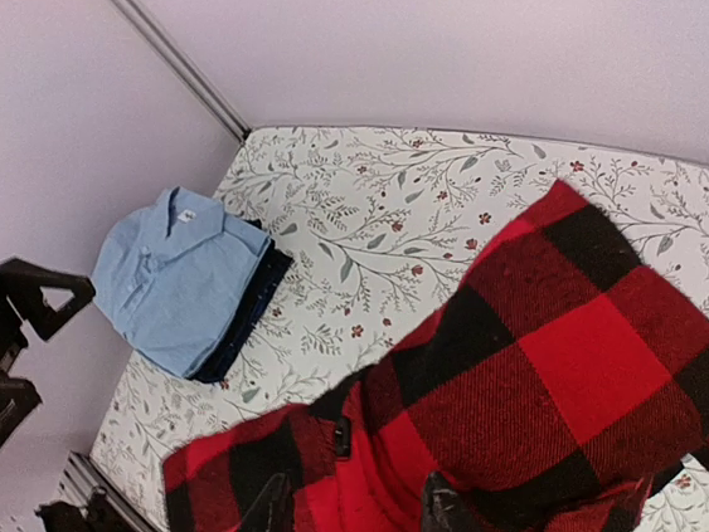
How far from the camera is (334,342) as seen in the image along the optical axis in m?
0.53

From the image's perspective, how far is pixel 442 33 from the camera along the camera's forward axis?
0.46 m

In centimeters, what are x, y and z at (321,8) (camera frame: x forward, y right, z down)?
(49.3, -4.2, -33.9)

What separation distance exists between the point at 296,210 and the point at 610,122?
47.3 centimetres

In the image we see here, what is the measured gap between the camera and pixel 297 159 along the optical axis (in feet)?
2.35

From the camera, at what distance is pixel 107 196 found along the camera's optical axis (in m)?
0.64

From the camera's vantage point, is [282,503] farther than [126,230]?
No

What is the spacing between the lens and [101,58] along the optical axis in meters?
0.57

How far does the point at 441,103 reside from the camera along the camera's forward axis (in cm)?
58.1

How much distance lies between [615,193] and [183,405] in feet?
2.16

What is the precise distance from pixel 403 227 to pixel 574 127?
0.896ft

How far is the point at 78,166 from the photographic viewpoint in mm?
583

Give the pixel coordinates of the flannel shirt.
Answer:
(549, 374)

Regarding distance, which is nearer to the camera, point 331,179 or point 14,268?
point 14,268

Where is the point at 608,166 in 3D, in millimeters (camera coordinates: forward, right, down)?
(478, 328, -129)

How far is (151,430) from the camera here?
1.911 feet

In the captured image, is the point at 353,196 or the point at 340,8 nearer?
the point at 340,8

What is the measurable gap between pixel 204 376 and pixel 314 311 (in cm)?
18.0
